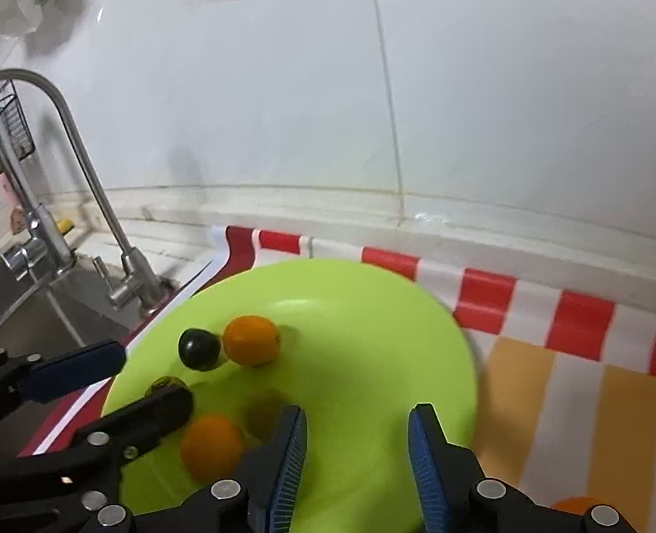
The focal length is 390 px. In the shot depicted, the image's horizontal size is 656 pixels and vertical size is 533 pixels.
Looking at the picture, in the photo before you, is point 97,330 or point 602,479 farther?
point 97,330

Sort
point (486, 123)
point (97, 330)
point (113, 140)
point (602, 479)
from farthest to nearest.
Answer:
point (113, 140)
point (97, 330)
point (486, 123)
point (602, 479)

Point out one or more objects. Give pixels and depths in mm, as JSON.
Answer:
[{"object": "larger orange", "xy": [213, 445], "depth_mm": 159}, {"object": "plate", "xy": [415, 319], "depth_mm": 219}, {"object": "olive tomato", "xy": [266, 411], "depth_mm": 203}]

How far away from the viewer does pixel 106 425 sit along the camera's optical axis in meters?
0.108

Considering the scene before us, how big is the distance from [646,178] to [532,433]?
6.01 inches

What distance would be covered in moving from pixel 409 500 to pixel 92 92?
19.22 inches

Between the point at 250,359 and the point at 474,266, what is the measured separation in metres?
0.149

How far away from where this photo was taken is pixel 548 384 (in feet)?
0.594

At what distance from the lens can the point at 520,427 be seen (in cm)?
16.5

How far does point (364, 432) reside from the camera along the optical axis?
7.02 inches

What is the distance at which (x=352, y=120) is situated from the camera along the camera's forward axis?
24.2 cm

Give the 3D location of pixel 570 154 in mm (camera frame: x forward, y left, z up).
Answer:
(179, -130, 66)

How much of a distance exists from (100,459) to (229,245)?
262mm

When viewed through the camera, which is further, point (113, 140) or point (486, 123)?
point (113, 140)

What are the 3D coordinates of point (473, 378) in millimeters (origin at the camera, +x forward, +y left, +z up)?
(173, -70, -53)

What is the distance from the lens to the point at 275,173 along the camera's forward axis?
0.998 ft

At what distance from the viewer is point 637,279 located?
0.176 metres

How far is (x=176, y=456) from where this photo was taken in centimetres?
18.6
